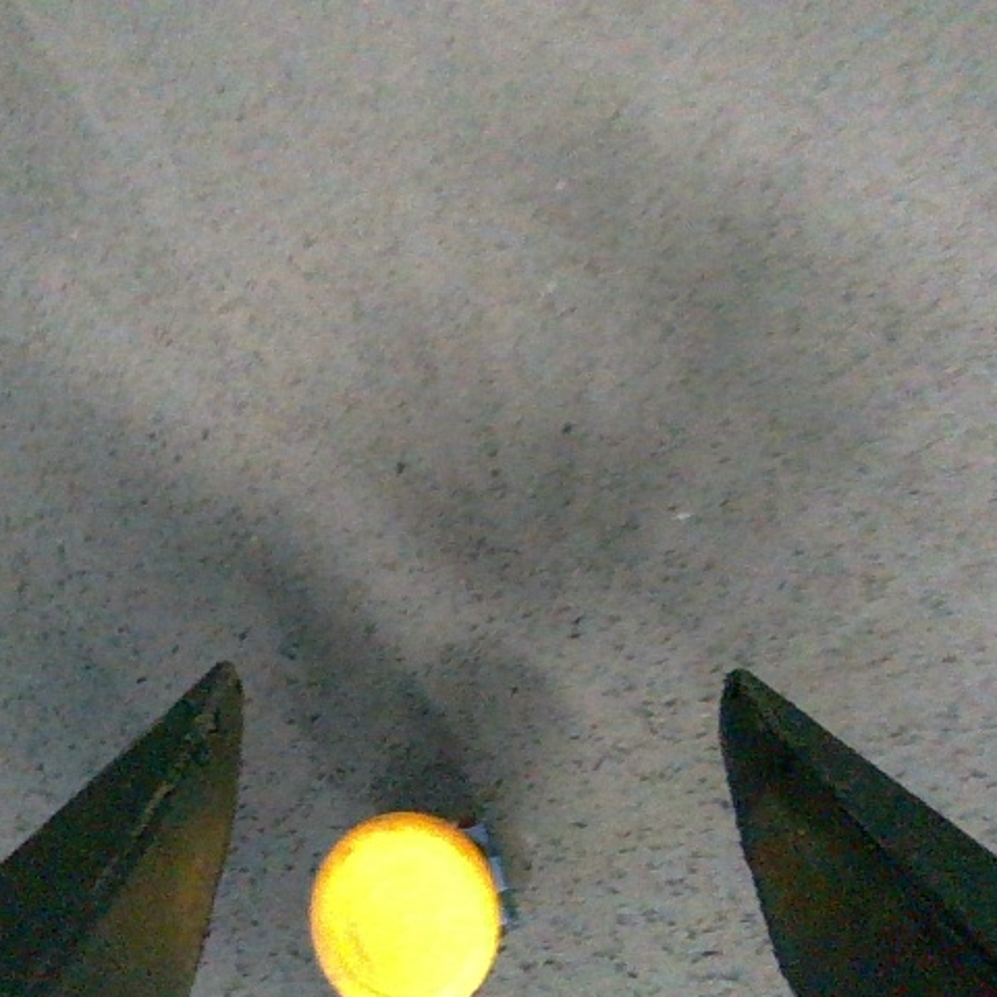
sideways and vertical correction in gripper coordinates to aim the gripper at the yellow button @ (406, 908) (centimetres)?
The gripper should go 1.0 centimetres left and 8.6 centimetres down.

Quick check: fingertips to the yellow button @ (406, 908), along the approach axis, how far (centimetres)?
Around 2.9 centimetres forward.

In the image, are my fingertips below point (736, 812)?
No.

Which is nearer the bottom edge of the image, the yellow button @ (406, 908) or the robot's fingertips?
The yellow button @ (406, 908) is nearer the bottom of the image than the robot's fingertips.

